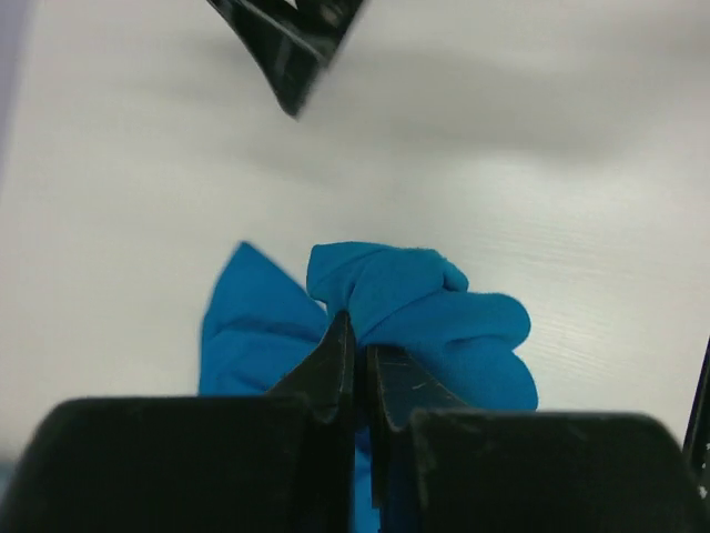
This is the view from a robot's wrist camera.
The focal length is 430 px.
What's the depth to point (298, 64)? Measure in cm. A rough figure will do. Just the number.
26
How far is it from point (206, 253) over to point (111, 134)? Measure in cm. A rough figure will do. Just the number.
18
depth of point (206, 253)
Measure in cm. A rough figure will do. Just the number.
43
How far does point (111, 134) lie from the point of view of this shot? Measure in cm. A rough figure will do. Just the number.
46
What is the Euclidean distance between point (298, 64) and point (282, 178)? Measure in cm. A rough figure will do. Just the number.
16
